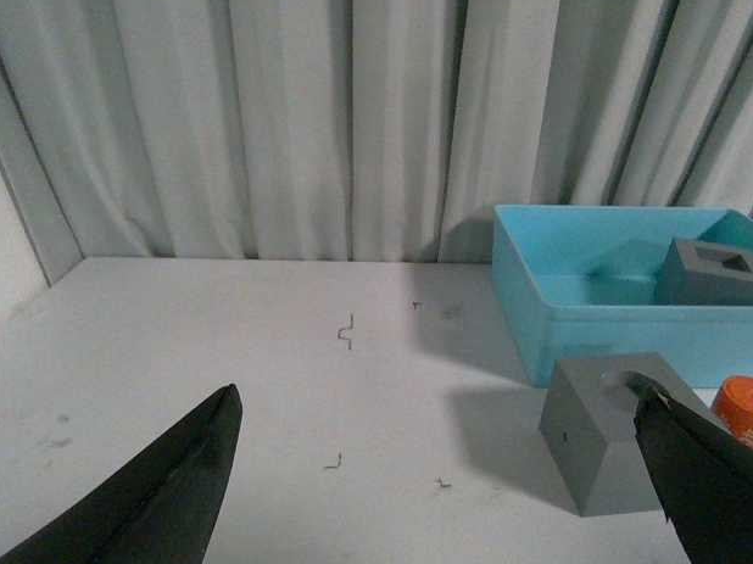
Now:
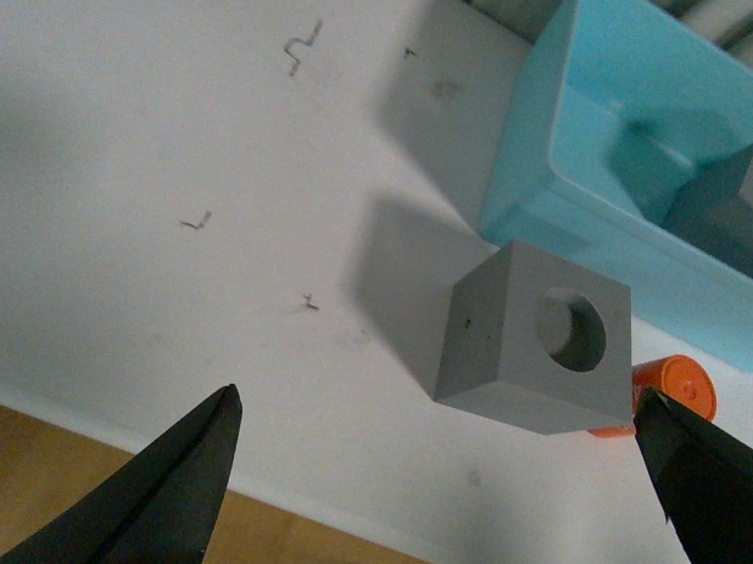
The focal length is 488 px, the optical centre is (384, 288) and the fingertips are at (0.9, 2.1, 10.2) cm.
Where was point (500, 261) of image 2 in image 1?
[557, 377]
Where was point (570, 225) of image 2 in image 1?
[590, 339]
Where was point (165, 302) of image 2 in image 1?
[339, 527]
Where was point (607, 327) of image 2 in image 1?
[659, 380]
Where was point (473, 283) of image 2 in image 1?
[550, 409]
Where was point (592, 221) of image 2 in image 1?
[602, 326]
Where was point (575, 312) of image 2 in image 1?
[634, 388]
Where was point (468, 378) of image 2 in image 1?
[590, 465]
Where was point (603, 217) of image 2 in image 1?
[608, 319]
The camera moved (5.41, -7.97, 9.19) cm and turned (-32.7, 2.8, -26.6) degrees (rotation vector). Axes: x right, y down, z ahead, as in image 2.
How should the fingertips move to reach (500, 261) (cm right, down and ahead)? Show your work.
Same point in image 1: (557, 377)
Lens distortion: small
Corrected for the turn = (557, 377) rotated by (32.7, -2.8, 26.6) degrees = (541, 165)
Parallax in y = 165 − 261 = -96 px
Pixels from centre = 165 − 288 = -123 px
Depth = (focal length × move down − pixels from centre × move ahead) ÷ parallax = (488 × (-7.97) − (-123) × 9.19) ÷ (-96) = (-3889.36 − (-1130.37)) ÷ (-96) = -2758.99 ÷ (-96) = 28.7 cm
Right of the camera = (x − centre x) × depth ÷ focal length = (500 − 384) × 28.7 ÷ 488 = 6.8 cm
Down from the camera = (y − centre y) × depth ÷ focal length = (261 − 288) × 28.7 ÷ 488 = -1.6 cm
From the fingertips = (right, down, depth) − fingertips = (6.8, -1.6, 28.7) − (0.9, 2.1, 10.2) = (5.9, -3.7, 18.5) cm
Is that point where the fingertips would close? no
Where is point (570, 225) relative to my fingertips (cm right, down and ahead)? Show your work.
Same point in image 1: (590, 339)
Lens distortion: small
Corrected for the turn = (590, 339) rotated by (32.7, -2.8, 26.6) degrees = (593, 147)
Parallax in y = 147 − 225 = -78 px
Pixels from centre = 147 − 288 = -141 px
Depth = (focal length × move down − pixels from centre × move ahead) ÷ parallax = (488 × (-7.97) − (-141) × 9.19) ÷ (-78) = (-3889.36 − (-1295.79)) ÷ (-78) = -2593.57 ÷ (-78) = 33.3 cm
Right of the camera = (x − centre x) × depth ÷ focal length = (570 − 384) × 33.3 ÷ 488 = 12.7 cm
Down from the camera = (y − centre y) × depth ÷ focal length = (225 − 288) × 33.3 ÷ 488 = -4.3 cm
From the fingertips = (right, down, depth) − fingertips = (12.7, -4.3, 33.3) − (0.9, 2.1, 10.2) = (11.8, -6.4, 23.1) cm
Is that point where the fingertips would close? no
